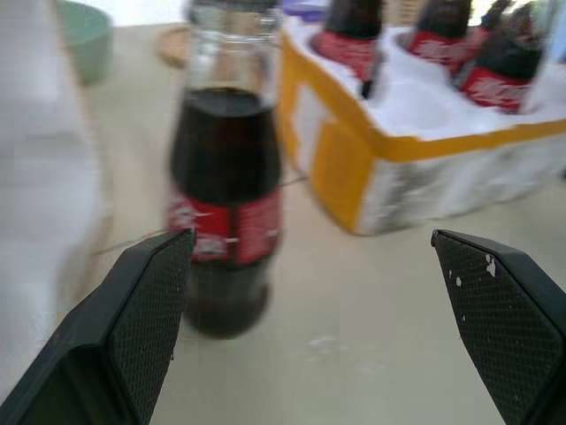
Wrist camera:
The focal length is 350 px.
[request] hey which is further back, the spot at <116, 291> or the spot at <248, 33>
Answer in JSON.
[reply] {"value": "spot at <248, 33>"}
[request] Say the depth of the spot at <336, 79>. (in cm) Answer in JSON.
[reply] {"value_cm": 23.6}
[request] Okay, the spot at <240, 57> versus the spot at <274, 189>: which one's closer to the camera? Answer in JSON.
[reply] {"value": "spot at <240, 57>"}
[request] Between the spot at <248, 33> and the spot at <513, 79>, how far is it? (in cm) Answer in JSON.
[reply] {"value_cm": 22.2}
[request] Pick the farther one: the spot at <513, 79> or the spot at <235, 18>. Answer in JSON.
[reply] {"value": "spot at <513, 79>"}
